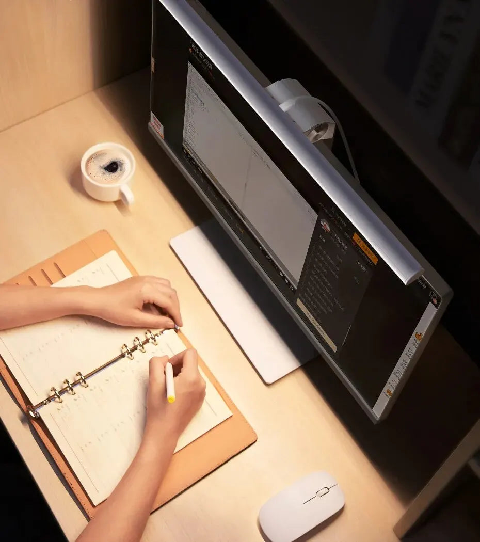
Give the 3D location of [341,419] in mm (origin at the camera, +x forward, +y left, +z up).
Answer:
(1051, -152, -223)

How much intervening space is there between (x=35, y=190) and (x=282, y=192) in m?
0.50

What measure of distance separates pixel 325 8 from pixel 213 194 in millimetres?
317

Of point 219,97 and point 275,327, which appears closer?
point 219,97

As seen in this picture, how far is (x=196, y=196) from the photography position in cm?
121

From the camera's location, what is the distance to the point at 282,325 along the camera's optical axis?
1.11 meters

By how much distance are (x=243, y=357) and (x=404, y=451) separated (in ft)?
0.90

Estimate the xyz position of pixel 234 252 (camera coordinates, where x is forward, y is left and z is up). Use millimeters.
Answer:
(1163, 10, 30)

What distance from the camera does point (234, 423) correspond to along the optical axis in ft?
3.36

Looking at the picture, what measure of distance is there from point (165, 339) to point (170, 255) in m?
0.16

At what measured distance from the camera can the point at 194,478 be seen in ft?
3.22

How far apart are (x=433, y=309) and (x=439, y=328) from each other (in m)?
0.42

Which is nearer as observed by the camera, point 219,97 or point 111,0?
point 219,97

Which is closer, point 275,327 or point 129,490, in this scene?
point 129,490

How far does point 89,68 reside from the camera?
124cm

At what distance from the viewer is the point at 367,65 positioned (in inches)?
38.5

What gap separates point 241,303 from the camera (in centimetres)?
112

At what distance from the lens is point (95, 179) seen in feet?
3.83

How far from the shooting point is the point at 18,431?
100 centimetres

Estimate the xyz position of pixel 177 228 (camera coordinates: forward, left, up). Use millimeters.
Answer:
(1178, 105, 71)

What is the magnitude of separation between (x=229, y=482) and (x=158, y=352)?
215 mm
